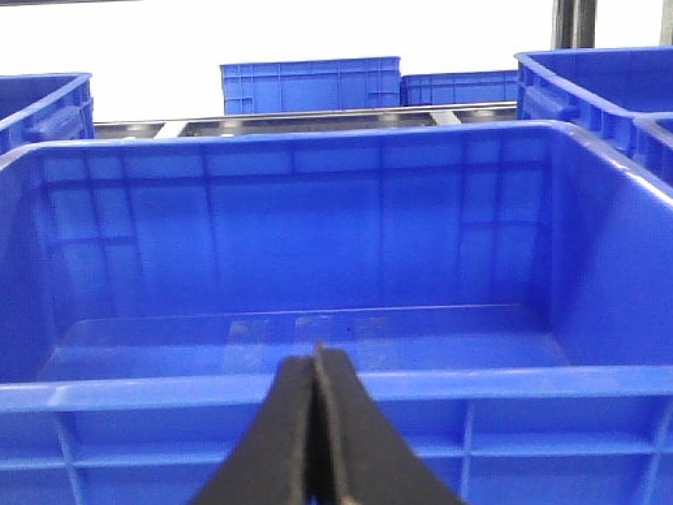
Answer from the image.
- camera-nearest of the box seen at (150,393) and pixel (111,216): the box seen at (150,393)
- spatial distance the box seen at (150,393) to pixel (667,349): 0.277 m
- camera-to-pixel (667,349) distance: 0.357 m
